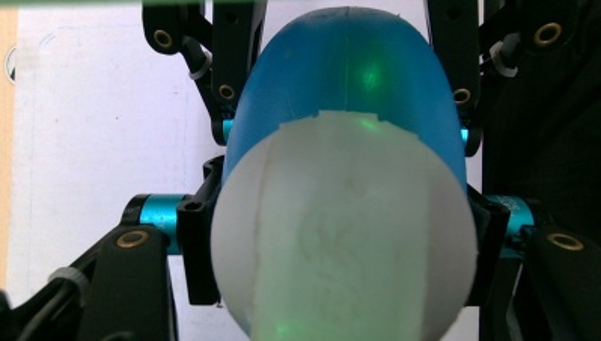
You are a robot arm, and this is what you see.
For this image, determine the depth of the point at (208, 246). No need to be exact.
around 0.08 metres
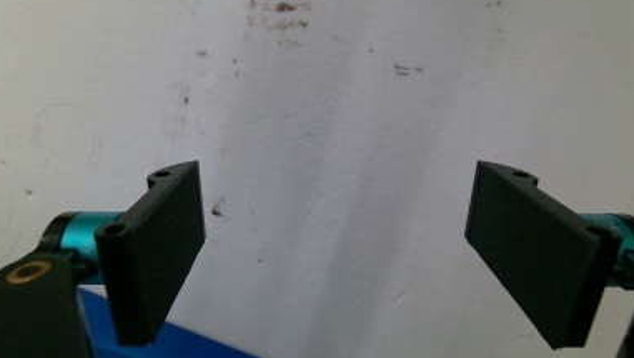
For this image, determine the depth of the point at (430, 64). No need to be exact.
around 0.21 metres
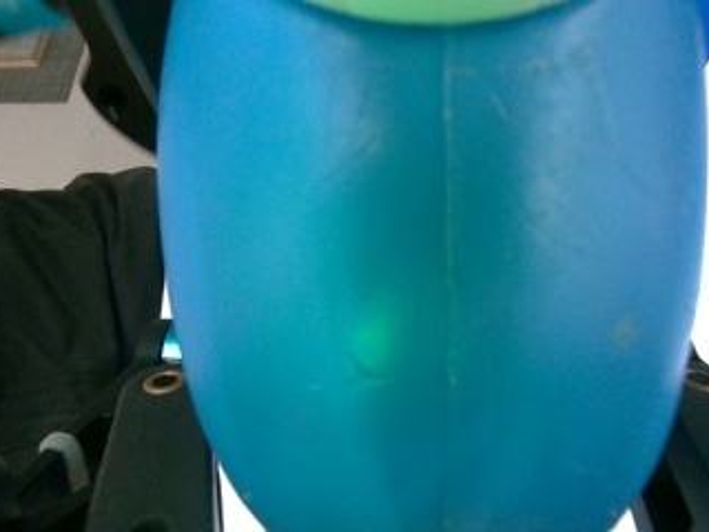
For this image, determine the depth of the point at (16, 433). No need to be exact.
around 0.30 metres
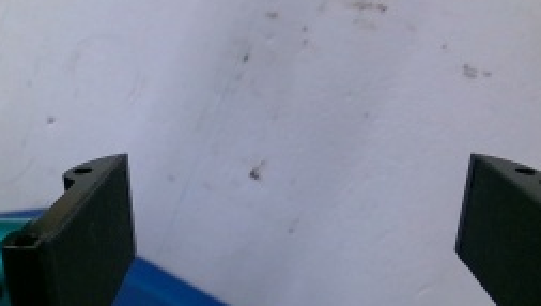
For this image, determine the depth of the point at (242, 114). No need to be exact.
around 0.31 metres
